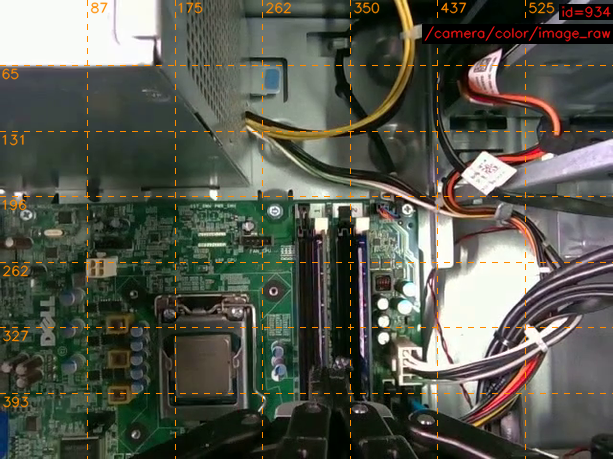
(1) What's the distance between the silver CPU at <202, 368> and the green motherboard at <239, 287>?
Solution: The distance is about 4.6 centimetres.
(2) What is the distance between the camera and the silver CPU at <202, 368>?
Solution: Around 19.8 centimetres.
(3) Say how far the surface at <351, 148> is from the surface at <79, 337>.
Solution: My estimate is 18.2 centimetres.
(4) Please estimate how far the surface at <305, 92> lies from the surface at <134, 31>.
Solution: Estimated: 16.5 centimetres.
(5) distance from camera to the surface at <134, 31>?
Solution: Close to 6.5 centimetres.
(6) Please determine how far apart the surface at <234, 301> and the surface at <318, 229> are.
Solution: I get 6.0 centimetres.
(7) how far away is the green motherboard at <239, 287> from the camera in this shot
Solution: Estimated at 20.6 centimetres.
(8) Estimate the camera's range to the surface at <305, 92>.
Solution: Roughly 22.0 centimetres.
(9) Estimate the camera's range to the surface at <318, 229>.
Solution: Roughly 19.0 centimetres from the viewpoint.
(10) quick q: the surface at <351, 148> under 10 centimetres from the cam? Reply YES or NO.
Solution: NO
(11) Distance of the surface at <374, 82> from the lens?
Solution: 22.1 centimetres or so.
